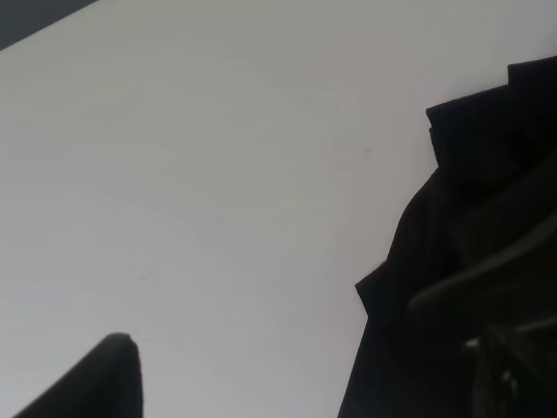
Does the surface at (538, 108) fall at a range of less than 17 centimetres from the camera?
nope

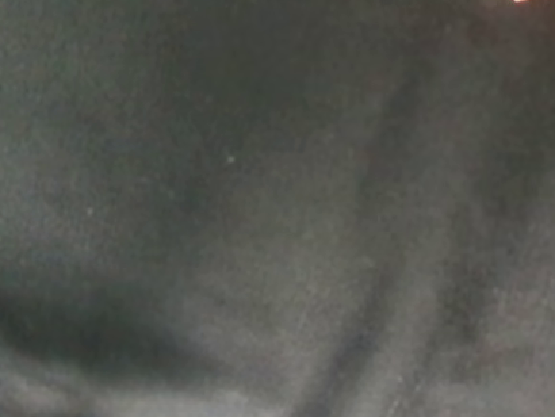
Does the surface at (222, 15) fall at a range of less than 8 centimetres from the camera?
nope

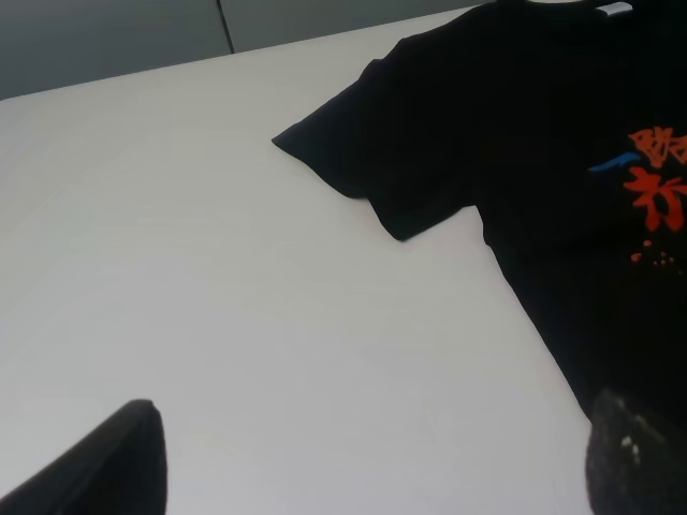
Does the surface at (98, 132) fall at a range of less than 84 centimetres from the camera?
yep

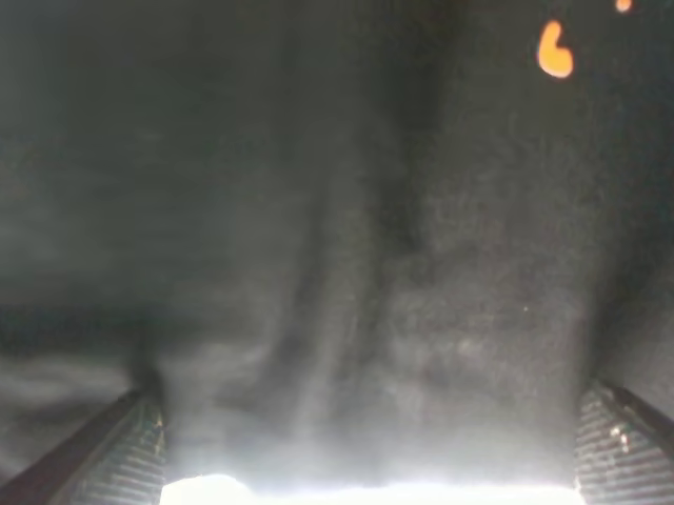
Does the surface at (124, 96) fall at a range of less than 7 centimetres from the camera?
nope

